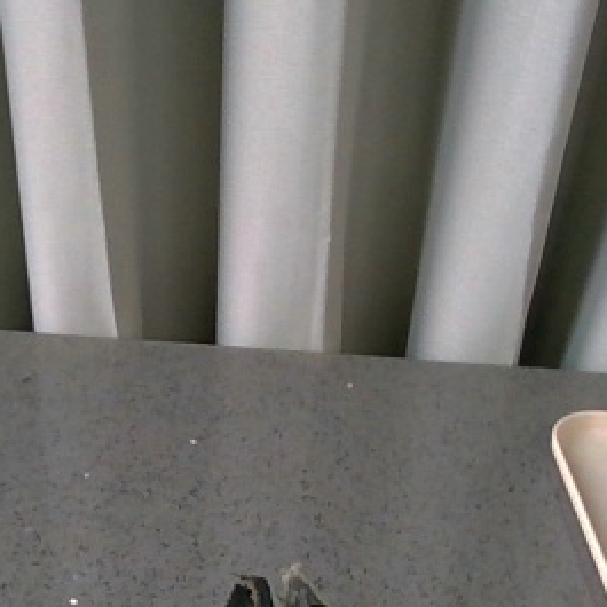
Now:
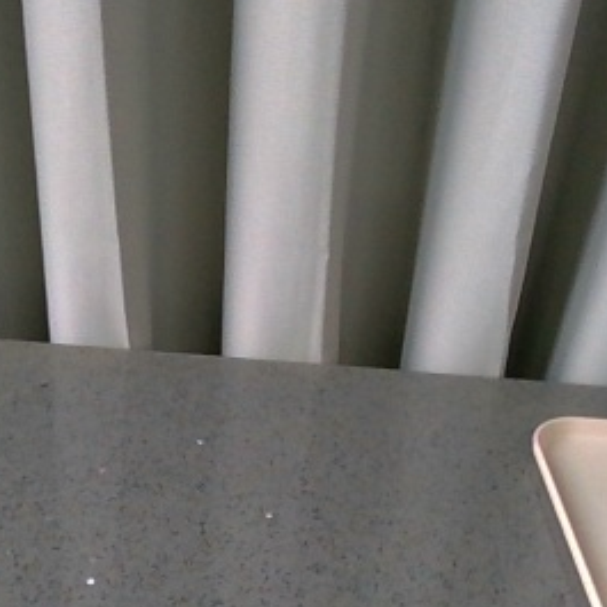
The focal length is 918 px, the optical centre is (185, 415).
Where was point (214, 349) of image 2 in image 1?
[208, 334]
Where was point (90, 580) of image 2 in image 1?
[73, 600]
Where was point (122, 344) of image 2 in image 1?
[110, 331]
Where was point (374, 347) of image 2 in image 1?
[379, 333]
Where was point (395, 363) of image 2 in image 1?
[401, 349]
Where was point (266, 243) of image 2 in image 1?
[263, 225]
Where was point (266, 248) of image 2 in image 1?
[263, 230]
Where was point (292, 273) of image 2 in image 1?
[290, 257]
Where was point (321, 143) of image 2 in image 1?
[322, 116]
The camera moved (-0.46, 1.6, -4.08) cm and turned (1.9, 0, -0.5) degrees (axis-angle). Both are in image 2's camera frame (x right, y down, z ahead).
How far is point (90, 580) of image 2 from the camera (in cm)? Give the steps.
Same point in image 1: (73, 600)
Lens distortion: small
Without the rotation = (73, 600) rotated by (-1.9, 0, 0.5) degrees = (70, 631)
Disparity in y = 631 − 580 = 51 px
Pixels from centre = 631 − 415 = 216 px
Depth = (focal length × move down − pixels from centre × move ahead) / disparity = (918 × 1.6 − 216 × (-4.08)) / 51 = (1468.8 − (-881.28)) / 51 = 2350.08 / 51 = 46.1 cm
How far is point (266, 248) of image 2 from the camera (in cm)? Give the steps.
Same point in image 1: (263, 230)
Lens distortion: small
Without the rotation = (263, 230) rotated by (-1.9, 0, 0.5) degrees = (264, 262)
Disparity in y = 262 − 248 = 14 px
Pixels from centre = 262 − 415 = -153 px
Depth = (focal length × move down − pixels from centre × move ahead) / disparity = (918 × 1.6 − (-153) × (-4.08)) / 14 = (1468.8 − 624.24) / 14 = 844.56 / 14 = 60.3 cm
